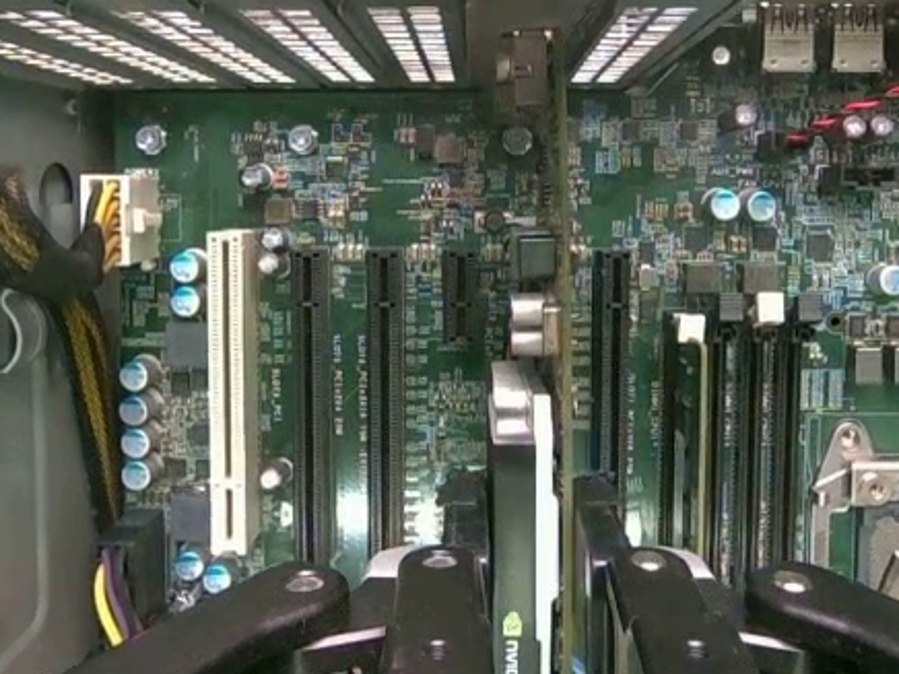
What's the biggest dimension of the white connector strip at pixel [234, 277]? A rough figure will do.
0.08 m
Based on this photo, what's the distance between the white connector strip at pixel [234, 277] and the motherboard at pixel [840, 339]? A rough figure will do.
0.17 m
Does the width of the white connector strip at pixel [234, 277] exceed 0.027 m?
no
